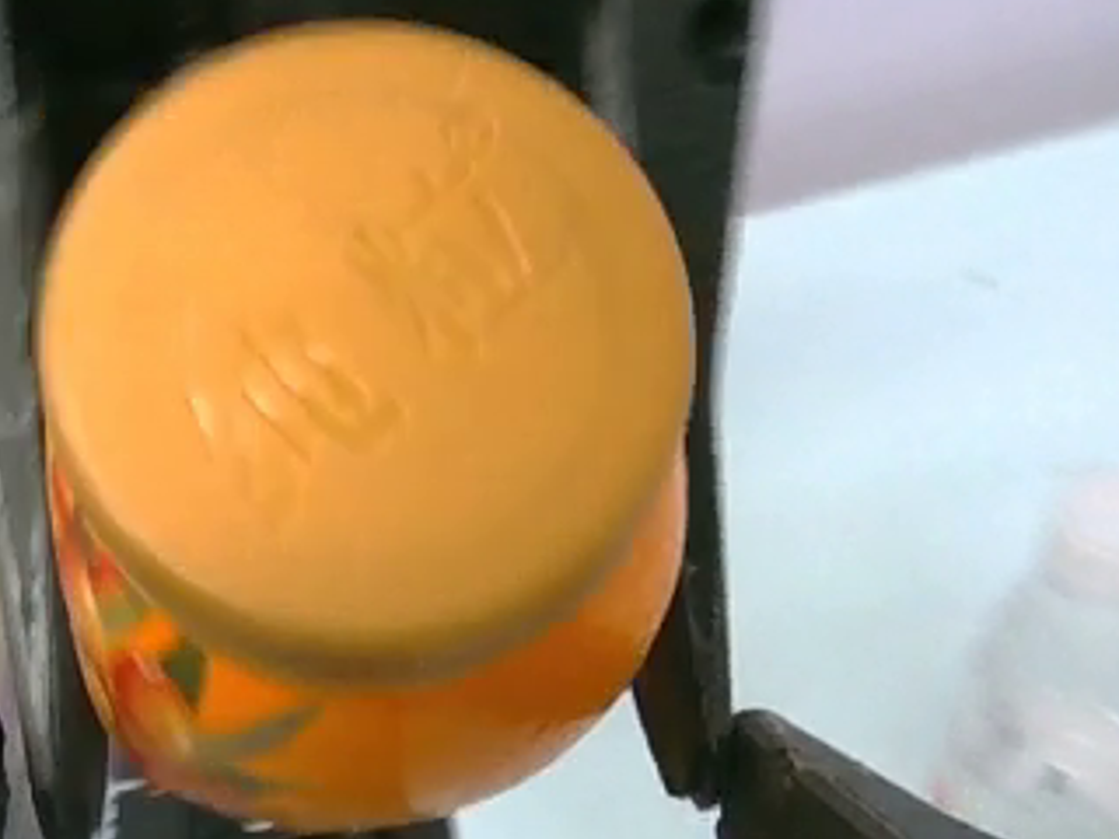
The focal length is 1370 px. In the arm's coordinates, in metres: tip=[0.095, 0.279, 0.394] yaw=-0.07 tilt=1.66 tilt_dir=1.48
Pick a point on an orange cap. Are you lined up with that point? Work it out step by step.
Orange cap: pixel (361, 358)
Going straight down, the gripper lands: below the image
Error right in the image ≈ 0.016 m
Error up in the image ≈ -0.029 m (measured parallel to the ground, though from here the point appears above the landing spot)
Image right, in the arm's axes = (cos(yaw), sin(yaw)) = (cos(-0.07), sin(-0.07)) = (0.998, -0.070)
Image up, in the arm's axes = (-sin(yaw), cos(yaw)) = (0.070, 0.998)
Move = error right · image right + error up · image up = 0.016 · (0.998, -0.070) + (-0.029) · (0.070, 0.998) = (0.014, -0.030) m
New position = tip + move = (0.095, 0.279) + (0.014, -0.030) = (0.109, 0.249) m
Distance to move = √(0.014² + (-0.030)²) = 0.033 m
Lined up (within 0.02 m)? 0.033 ≥ 0.02, so no
